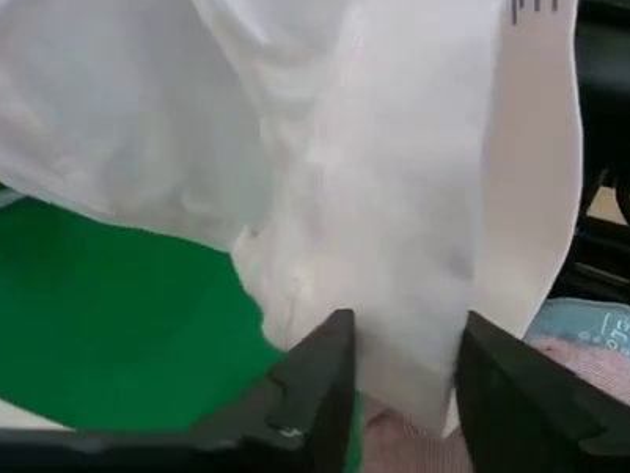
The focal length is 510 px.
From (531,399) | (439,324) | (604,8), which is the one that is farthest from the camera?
(604,8)

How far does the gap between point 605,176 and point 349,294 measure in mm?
212

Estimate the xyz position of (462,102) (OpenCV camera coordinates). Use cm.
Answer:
(2.8, -2.6, 9.7)

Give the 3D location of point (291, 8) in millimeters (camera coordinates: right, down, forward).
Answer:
(-5, -53, 119)

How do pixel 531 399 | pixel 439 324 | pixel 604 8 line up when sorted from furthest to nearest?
pixel 604 8 > pixel 439 324 > pixel 531 399

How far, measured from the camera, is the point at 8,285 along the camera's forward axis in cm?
26.7

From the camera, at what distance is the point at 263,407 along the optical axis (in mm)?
65

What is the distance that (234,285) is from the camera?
284mm

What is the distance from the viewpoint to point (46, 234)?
0.30 meters

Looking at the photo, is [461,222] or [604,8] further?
[604,8]

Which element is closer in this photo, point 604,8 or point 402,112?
point 402,112

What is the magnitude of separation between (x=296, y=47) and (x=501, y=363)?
85 millimetres

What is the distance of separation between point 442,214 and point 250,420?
0.06 m

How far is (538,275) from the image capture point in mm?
134

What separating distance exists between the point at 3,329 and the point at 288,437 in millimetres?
236

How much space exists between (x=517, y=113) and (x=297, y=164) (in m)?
0.06

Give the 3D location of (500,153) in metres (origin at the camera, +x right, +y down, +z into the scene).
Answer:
(0.048, -0.021, 0.128)

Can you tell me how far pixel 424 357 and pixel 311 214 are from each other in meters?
0.04

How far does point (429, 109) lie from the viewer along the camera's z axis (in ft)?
0.33

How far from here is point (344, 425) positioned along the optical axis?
86 mm

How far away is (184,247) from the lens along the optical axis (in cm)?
30.6

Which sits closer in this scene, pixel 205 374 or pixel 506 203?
pixel 506 203

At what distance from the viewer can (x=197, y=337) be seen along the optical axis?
0.823 feet
